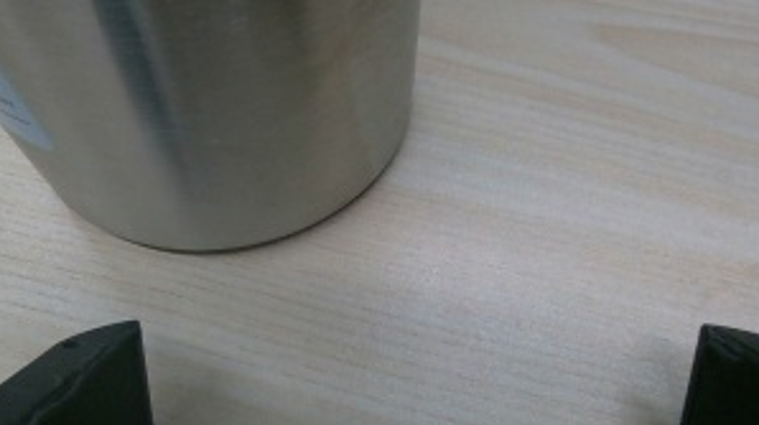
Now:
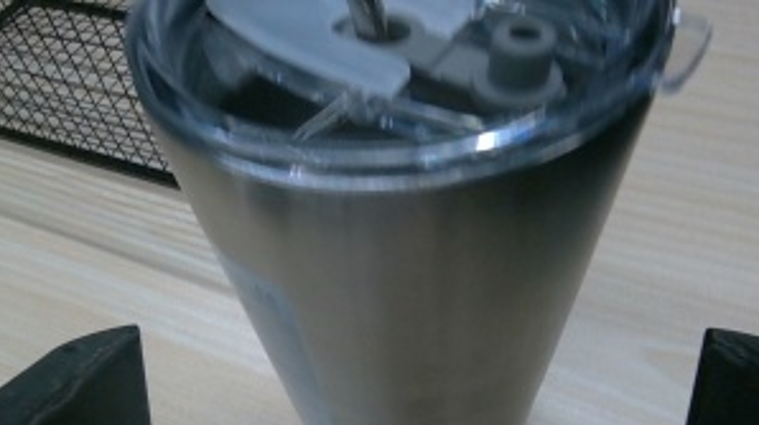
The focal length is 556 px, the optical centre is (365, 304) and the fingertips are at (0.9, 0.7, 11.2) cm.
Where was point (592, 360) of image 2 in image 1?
[513, 41]
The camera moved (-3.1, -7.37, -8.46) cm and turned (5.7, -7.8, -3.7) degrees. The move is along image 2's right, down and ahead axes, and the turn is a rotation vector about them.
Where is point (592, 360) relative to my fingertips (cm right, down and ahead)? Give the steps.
Same point in image 1: (513, 41)
Lens distortion: small
With the camera's turn undone = (513, 41) rotated by (-5.7, 7.8, 3.7) degrees = (605, 108)
Shift in y = 108 - 360 = -252 px
Pixels from centre = 108 - 304 = -196 px
Depth = (focal length · move down - pixels from centre · move ahead) / shift = (556 · (-7.37) - (-196) · (-8.46)) / (-252) = (-4097.72 - 1658.16) / (-252) = -5755.88 / (-252) = 22.8 cm
Right of the camera = (x - centre x) · depth / focal length = (592 - 365) · 22.8 / 556 = 9.3 cm
Down from the camera = (y - centre y) · depth / focal length = (360 - 304) · 22.8 / 556 = 2.3 cm
Offset = (right, down, depth) - fingertips = (9.3, 2.3, 22.8) - (0.9, 0.7, 11.2) = (8.4, 1.6, 11.6) cm
Between the fingers? no
